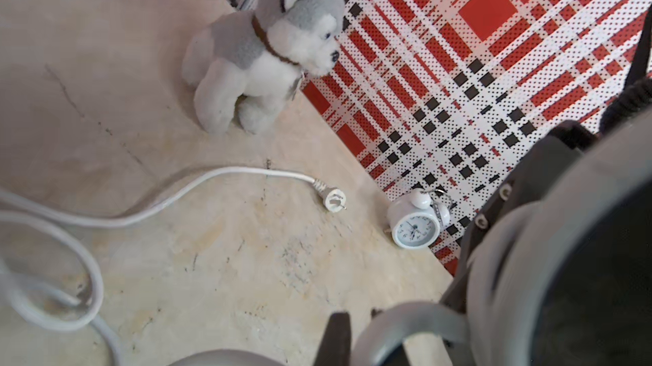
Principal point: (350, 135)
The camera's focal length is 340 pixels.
Measured from the camera, what are the coordinates of the husky plush along x right, y up, z backward? Please use centimetres.
(-13.0, 9.5, -42.4)
How many centimetres is the small white clock from the camera along each axis? The axes are x right, y up, z backward; give signed x, y, z.
(10.0, -12.4, -56.0)
